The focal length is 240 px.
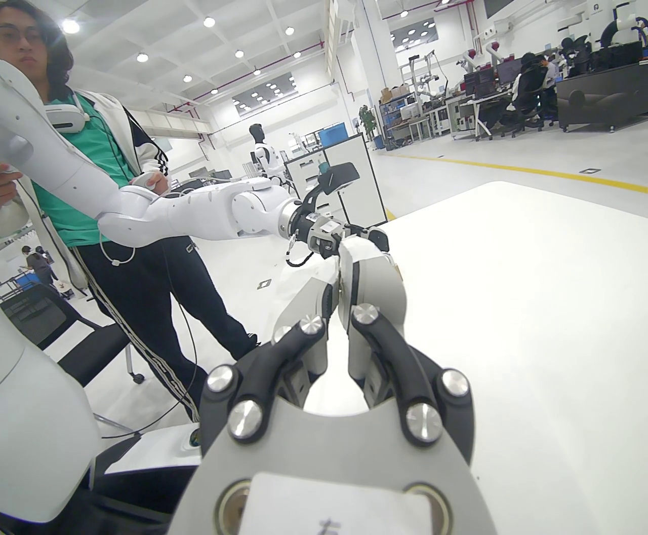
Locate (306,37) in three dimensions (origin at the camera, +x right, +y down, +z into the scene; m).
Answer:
(-0.453, -5.035, 5.481)

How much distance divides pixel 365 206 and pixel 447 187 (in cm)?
126.3

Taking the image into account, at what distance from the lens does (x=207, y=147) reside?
590.3cm

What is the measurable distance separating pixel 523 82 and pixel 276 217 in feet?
17.555

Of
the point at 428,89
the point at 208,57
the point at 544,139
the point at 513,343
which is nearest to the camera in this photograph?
the point at 513,343

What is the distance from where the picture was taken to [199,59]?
16.052ft

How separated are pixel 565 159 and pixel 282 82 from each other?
575.3cm

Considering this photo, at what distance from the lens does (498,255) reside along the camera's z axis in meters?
0.359

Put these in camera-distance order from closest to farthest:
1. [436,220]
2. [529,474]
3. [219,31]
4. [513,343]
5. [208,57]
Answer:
[529,474], [513,343], [436,220], [219,31], [208,57]

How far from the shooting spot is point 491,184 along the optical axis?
0.587 m

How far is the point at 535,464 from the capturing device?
0.483 feet

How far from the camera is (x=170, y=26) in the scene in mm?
3649

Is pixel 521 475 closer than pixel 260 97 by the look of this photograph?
Yes

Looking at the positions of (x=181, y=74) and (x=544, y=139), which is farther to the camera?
(x=181, y=74)

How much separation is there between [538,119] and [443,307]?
550.4 centimetres

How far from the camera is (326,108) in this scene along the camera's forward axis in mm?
5850

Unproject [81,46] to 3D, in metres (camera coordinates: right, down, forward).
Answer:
(-3.798, -3.162, 3.200)

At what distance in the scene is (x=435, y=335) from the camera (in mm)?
279

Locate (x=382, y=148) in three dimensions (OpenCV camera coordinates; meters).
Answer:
(1.571, -2.831, 6.574)

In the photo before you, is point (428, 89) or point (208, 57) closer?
point (208, 57)

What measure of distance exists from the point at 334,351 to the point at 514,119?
5.609 m

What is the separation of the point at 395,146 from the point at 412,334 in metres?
6.811

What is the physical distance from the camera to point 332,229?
399 millimetres
